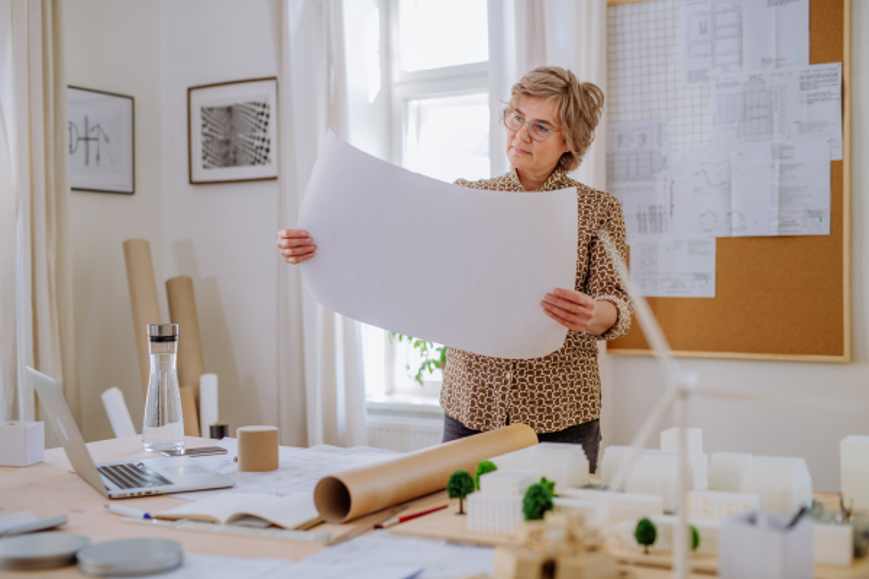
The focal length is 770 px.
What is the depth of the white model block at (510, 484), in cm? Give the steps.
Opposite edges: (479, 480), (539, 480)
Physical span: about 8.5 cm
Span in the image = 539 - 479 = 60 px
Distance from the camera = focal length * physical span / span in the image = 770 * 8.5 / 60 = 109.1 cm
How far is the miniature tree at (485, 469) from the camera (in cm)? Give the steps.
Opposite edges: (496, 465), (474, 489)
Physical span: about 5.0 cm
Span in the image = sqrt((496 - 474)^2 + (489 - 465)^2) = 33 px
Distance from the camera = focal length * physical span / span in the image = 770 * 5.0 / 33 = 116.7 cm
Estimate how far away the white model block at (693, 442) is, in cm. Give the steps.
Opposite edges: (660, 439), (702, 441)
Physical span: about 6.9 cm
Span in the image = sqrt((702 - 660)^2 + (441 - 439)^2) = 42 px
Distance from the camera = focal length * physical span / span in the image = 770 * 6.9 / 42 = 126.5 cm
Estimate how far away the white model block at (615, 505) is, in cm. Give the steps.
Opposite edges: (561, 496), (662, 506)
Physical span: about 13.4 cm
Span in the image = sqrt((662 - 561)^2 + (506 - 496)^2) = 101 px
Distance from the camera = focal length * physical span / span in the image = 770 * 13.4 / 101 = 102.2 cm
